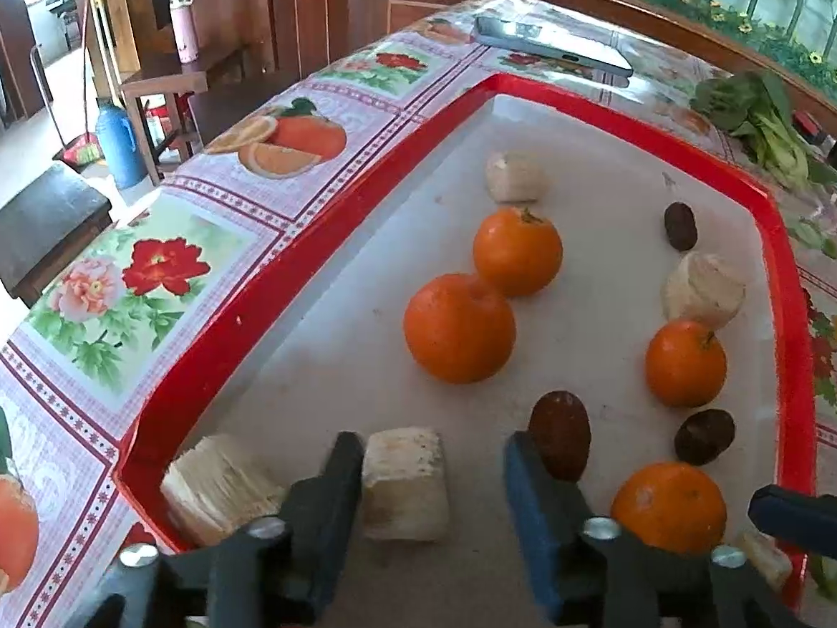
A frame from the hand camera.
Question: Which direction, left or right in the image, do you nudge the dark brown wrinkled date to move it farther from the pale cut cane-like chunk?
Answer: right

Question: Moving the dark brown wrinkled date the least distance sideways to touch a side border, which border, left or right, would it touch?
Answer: right

